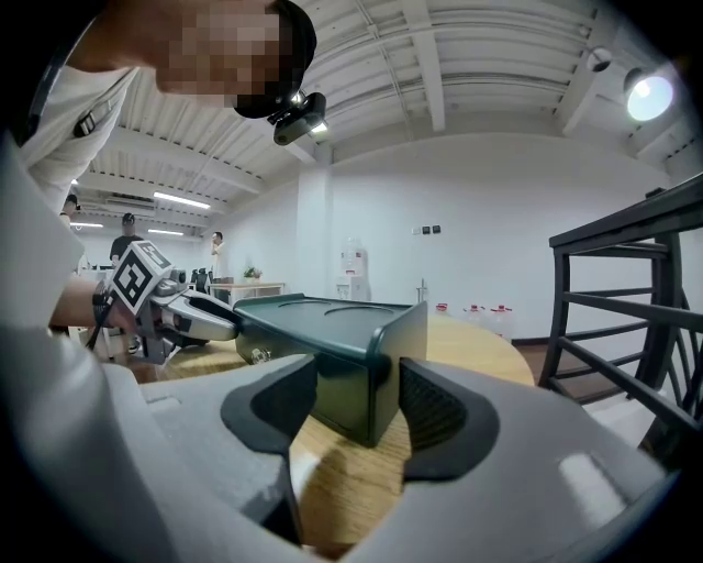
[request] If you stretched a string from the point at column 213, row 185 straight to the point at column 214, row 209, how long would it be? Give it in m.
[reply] Just about 0.722 m.
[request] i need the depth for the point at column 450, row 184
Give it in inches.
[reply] Looks like 53.8 in.
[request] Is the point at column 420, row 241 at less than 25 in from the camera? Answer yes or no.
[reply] No.
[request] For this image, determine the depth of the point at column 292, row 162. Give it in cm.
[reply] I'd estimate 218.9 cm.
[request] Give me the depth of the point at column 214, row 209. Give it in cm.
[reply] It's about 293.0 cm away.
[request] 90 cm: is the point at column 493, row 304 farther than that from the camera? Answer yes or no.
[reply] Yes.
